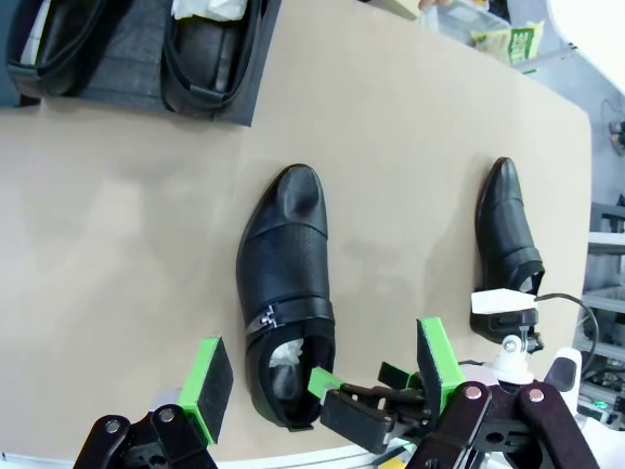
(1) Can you tell how far the spot at (70,113) is from the camera? Roughly is fine.
Solution: I'd estimate 34cm.
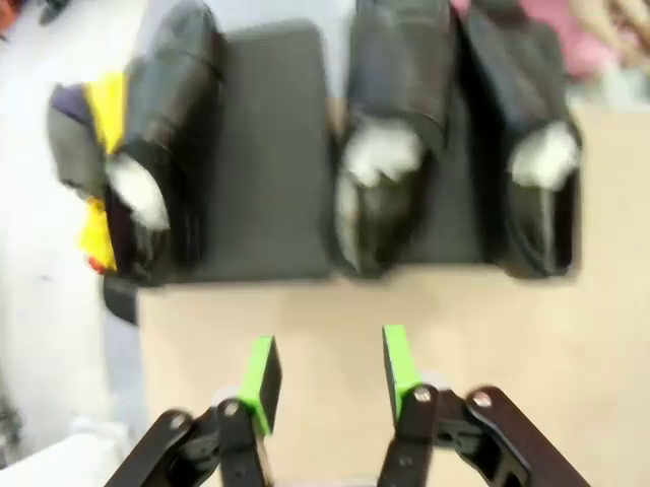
(2) Can you tell how far the stand at (269,152) is from the camera? Roughly is fine.
Solution: I'd estimate 32cm.
